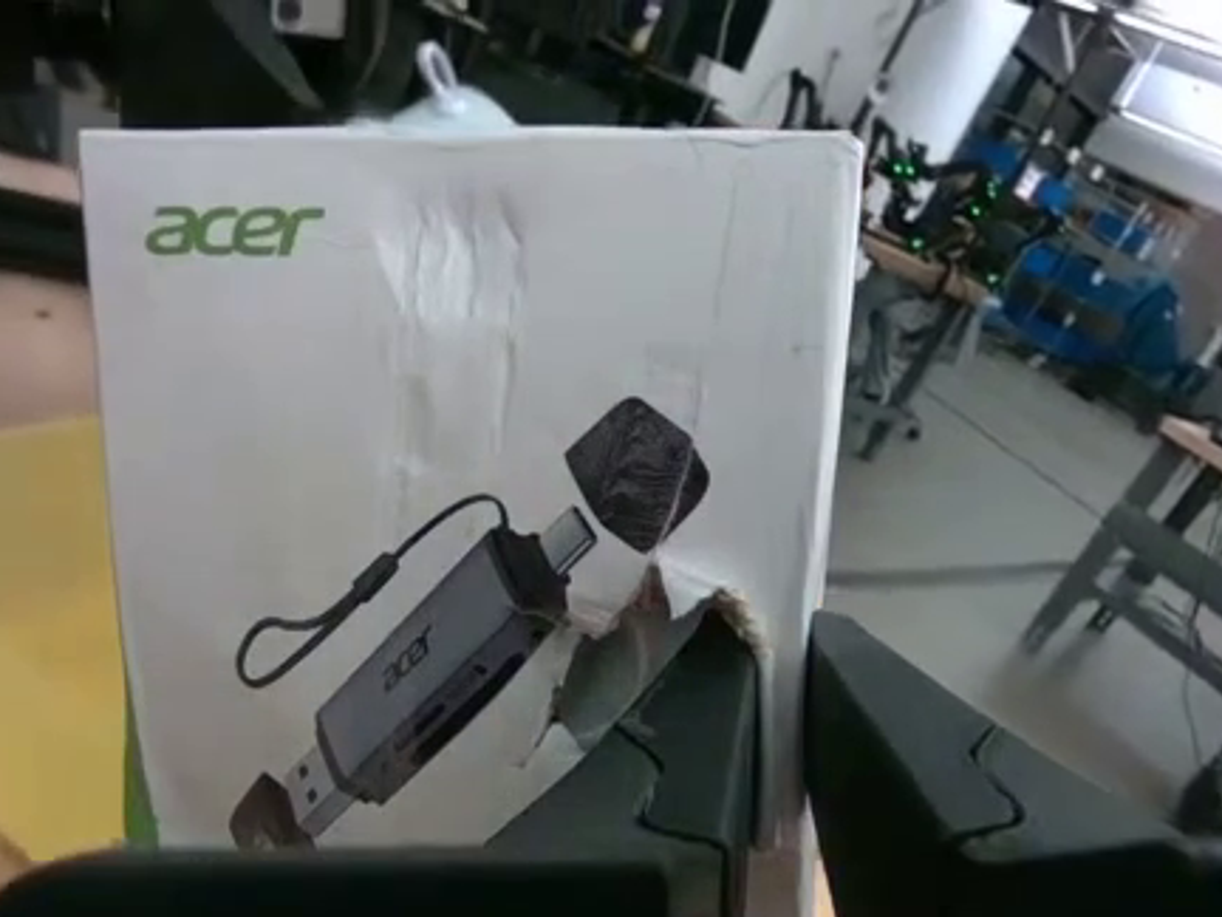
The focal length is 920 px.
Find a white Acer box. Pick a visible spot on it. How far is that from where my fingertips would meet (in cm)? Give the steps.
Where the fingertips would meet: at (793, 660), depth ≈ 10.9 cm
White Acer box: at (473, 343), depth ≈ 9.6 cm
Forward = object depth - fingertip depth = 9.6 - 10.9 = -1.3 cm
Right of the fingertips ≈ -3.4 cm
Down from the fingertips ≈ -3.5 cm
Straight-line distance = √(forward² + right² + down²) = √((-1.3)² + (-3.4)² + (-3.5)²) = 5.0 cm
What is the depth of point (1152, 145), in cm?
492.0
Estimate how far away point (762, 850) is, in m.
0.098
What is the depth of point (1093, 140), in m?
5.086
